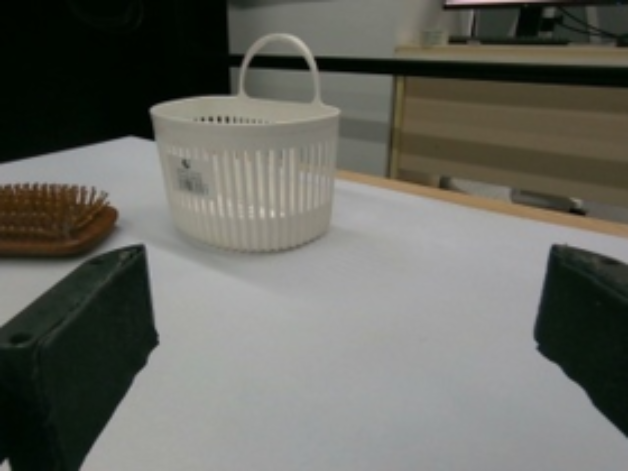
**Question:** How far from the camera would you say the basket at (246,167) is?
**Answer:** 11.8 inches

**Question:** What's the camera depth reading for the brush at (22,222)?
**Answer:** 12.6 inches

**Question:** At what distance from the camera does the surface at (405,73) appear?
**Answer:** 44.5 inches

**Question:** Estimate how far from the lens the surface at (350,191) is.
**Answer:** 18.5 inches

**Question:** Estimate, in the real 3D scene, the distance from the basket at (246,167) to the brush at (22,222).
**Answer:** 7.1 inches

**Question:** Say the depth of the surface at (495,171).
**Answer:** 55.3 inches

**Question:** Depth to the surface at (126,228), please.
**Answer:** 14.7 inches

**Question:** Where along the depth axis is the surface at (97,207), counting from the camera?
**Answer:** 13.9 inches

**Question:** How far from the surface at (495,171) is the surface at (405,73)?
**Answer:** 19.6 inches

